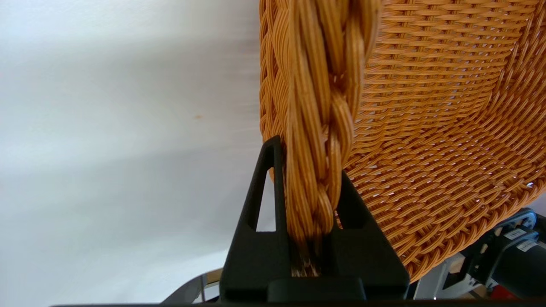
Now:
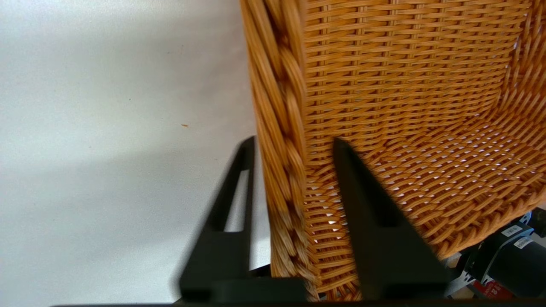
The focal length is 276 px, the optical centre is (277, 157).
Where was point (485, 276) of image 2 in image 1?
[490, 280]
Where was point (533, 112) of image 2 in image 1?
[520, 117]
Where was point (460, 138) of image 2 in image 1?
[451, 140]
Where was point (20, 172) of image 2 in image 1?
[60, 161]
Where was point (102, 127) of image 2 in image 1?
[128, 123]
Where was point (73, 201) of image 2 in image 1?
[101, 188]
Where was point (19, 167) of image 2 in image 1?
[60, 157]
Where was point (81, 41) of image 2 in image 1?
[115, 50]
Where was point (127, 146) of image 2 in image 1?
[149, 141]
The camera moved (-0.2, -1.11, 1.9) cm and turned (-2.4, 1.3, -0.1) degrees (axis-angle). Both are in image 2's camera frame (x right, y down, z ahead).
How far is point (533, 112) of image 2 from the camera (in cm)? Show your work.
Match in image 1: (520, 117)
Lens distortion: small
With the camera's turn undone = (520, 117) rotated by (2.4, -1.3, 0.1) degrees = (511, 106)
Parallax in x = 511 - 533 = -22 px
Pixels from centre = 511 - 277 = 234 px
Depth = (focal length * move right - pixels from centre * move ahead) / parallax = (276 * (-0.2) - 234 * 1.9) / (-22) = (-55.2 - 444.6) / (-22) = -499.8 / (-22) = 22.7 cm
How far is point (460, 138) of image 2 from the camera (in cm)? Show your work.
Match in image 1: (451, 140)
Lens distortion: small
With the camera's turn undone = (451, 140) rotated by (2.4, -1.3, 0.1) degrees = (443, 129)
Parallax in x = 443 - 460 = -17 px
Pixels from centre = 443 - 277 = 166 px
Depth = (focal length * move right - pixels from centre * move ahead) / parallax = (276 * (-0.2) - 166 * 1.9) / (-17) = (-55.2 - 315.4) / (-17) = -370.6 / (-17) = 21.8 cm
